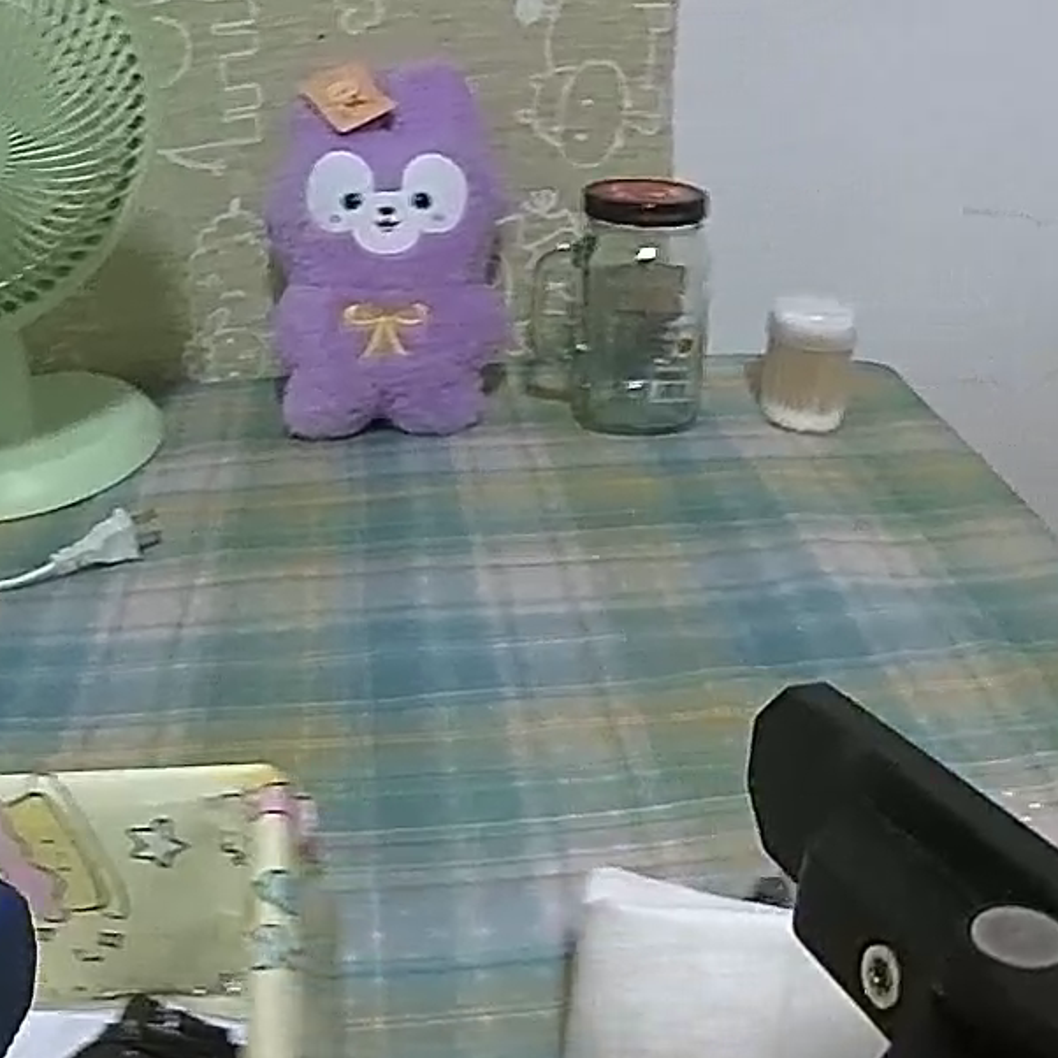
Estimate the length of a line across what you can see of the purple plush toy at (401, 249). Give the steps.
Real span ≈ 12.3 cm
Edges: (278, 255), (490, 246)
Span in pixels = √((490 - 278)² + (255 - 246)²) = 212 px
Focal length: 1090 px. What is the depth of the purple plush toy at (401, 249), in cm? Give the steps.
Distance from the camera = focal length · real span / span in pixels = 1090 · 12.3 / 212 = 63.2 cm
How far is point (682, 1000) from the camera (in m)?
0.248
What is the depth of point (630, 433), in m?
0.631
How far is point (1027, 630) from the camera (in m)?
0.455
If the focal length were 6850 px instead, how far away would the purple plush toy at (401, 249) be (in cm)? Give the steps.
Distance from the camera = focal length · real span / span in pixels = 6850 · 12.3 / 212 = 397.4 cm
